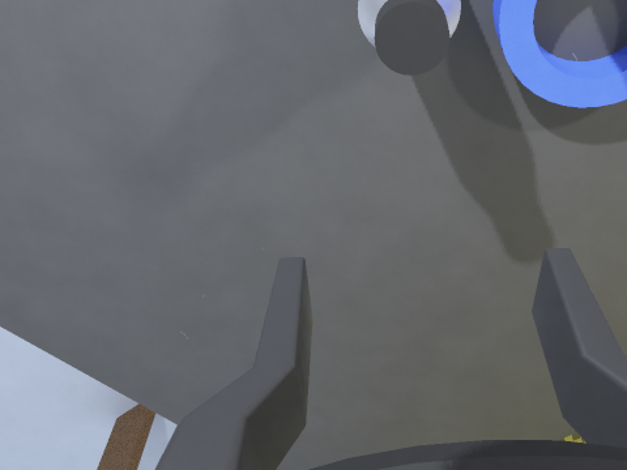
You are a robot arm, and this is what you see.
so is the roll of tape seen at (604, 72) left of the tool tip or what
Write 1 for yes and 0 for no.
0

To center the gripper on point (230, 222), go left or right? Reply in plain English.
Relative to my fingers, point (230, 222) is on my left.

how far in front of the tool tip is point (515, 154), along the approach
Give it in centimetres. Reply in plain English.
Counting only the direction the gripper points, point (515, 154) is ahead of the jaw tips by 25.8 cm.

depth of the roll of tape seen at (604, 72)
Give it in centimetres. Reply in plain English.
The distance between the lens and the roll of tape seen at (604, 72) is 35.6 cm.

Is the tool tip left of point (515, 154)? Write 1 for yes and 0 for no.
1

